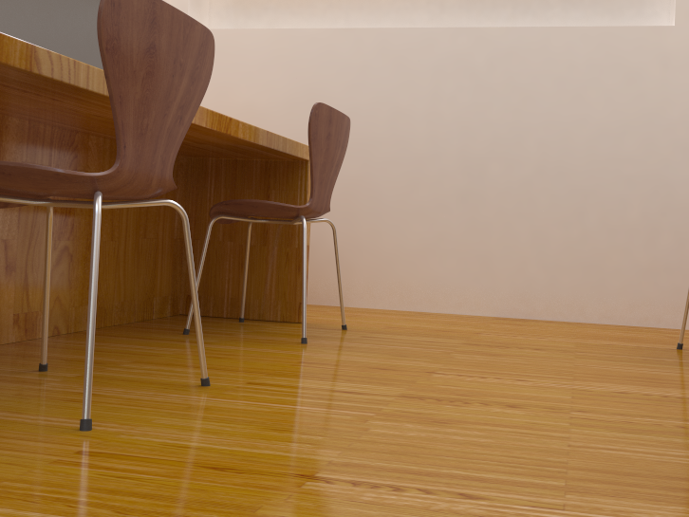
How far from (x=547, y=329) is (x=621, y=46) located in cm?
121

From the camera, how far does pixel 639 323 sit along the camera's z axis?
10.9 ft

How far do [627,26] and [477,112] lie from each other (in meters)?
0.69

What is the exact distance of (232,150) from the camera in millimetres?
2657

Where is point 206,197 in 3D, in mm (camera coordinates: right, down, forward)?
(-482, -214, 2983)

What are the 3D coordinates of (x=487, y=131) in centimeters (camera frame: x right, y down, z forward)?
(60, -53, 347)

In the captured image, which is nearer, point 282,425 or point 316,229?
point 282,425

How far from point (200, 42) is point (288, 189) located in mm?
1346

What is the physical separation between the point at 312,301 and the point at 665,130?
1.63m

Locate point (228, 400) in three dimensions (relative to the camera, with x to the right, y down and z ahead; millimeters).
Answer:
(-208, 256, 1541)

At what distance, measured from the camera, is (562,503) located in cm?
100

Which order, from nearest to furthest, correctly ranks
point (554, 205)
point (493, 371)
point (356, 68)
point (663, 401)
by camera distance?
point (663, 401)
point (493, 371)
point (554, 205)
point (356, 68)

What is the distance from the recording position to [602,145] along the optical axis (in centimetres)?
334

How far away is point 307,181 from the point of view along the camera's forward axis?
9.45 ft

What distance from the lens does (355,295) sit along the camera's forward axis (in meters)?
3.63

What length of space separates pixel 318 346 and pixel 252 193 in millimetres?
811

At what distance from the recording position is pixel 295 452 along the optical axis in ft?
3.94

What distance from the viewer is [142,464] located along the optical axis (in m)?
1.11

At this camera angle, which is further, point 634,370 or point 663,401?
point 634,370

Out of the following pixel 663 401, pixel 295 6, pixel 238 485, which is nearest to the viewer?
pixel 238 485

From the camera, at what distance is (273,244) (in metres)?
2.92

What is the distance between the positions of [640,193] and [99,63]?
2087mm

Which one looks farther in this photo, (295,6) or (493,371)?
(295,6)
